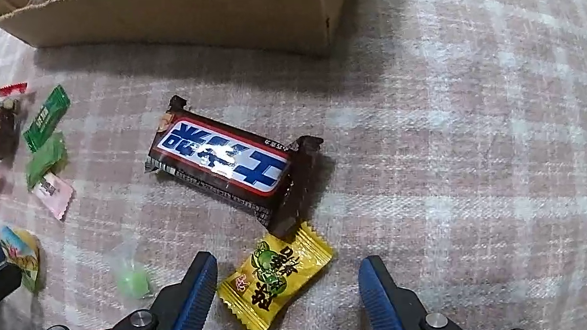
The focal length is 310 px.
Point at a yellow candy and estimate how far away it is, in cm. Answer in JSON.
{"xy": [278, 268], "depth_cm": 11.5}
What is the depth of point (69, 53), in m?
0.167
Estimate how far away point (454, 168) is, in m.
0.118
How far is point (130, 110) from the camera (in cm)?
14.9
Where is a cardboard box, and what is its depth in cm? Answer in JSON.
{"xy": [287, 7], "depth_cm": 9.8}
